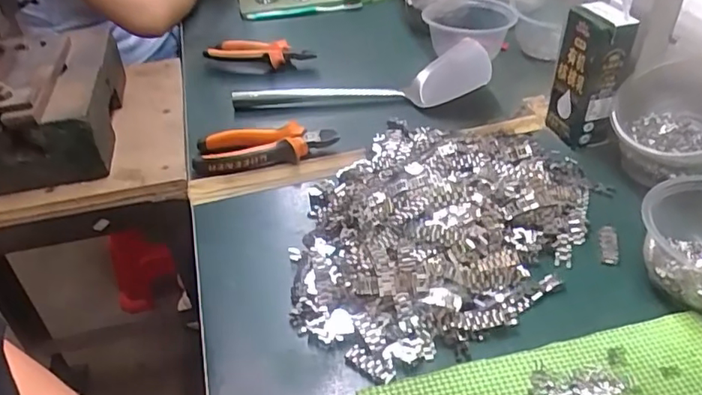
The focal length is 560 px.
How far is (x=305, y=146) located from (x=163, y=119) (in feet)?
0.80

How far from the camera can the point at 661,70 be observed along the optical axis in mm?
553

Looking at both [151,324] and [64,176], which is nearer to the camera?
[64,176]

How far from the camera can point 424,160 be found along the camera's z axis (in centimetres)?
53.9

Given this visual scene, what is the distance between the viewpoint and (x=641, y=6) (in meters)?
0.53

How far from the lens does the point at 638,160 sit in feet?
1.75

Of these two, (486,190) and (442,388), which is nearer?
(442,388)

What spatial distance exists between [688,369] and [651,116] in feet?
0.91

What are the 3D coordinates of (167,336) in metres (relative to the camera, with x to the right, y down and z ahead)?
(-0.446, 0.339, 1.350)

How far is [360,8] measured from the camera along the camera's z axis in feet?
3.31

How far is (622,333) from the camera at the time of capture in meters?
0.41

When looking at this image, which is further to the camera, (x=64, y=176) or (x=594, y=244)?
(x=64, y=176)

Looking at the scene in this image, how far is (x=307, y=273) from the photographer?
46.1 centimetres

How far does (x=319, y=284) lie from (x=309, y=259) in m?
0.03

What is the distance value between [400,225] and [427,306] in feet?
0.24

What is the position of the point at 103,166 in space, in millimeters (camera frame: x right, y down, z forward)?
(-270, -34, 605)

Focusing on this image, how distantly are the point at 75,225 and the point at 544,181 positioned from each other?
499 mm

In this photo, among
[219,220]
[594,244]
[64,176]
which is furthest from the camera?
[64,176]

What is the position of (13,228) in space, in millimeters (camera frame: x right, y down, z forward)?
(-368, 34, 601)

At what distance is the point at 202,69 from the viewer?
831 millimetres

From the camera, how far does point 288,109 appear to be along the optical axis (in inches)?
27.59

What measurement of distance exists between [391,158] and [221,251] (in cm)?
19.1

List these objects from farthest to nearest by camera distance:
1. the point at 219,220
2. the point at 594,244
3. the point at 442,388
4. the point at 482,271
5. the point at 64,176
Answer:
the point at 64,176 > the point at 219,220 > the point at 594,244 > the point at 482,271 > the point at 442,388
